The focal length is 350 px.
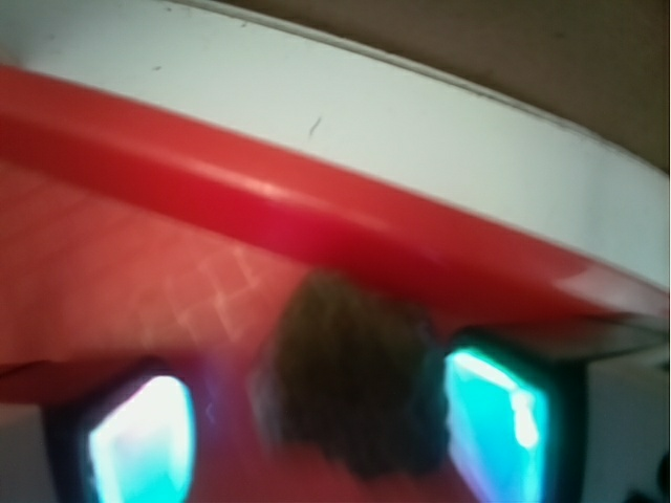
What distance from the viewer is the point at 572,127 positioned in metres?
0.09

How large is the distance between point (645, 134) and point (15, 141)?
15.9 cm

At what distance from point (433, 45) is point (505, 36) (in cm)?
1.7

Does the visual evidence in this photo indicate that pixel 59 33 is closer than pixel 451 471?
No

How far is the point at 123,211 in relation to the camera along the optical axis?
0.08 meters

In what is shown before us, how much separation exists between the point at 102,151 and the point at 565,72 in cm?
10.8

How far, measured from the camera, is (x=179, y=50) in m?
0.09

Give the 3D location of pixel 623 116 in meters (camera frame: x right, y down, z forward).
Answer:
(0.082, -0.037, 0.084)

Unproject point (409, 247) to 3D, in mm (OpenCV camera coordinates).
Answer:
(17, -2, 64)

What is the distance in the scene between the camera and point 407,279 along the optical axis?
0.227 feet

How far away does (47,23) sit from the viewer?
86mm

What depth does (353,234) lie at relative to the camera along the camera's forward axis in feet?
0.21

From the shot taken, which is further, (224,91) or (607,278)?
(224,91)

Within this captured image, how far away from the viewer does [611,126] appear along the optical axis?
0.09 m

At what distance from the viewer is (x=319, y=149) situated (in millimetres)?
85

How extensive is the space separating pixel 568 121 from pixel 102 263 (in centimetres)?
12.5
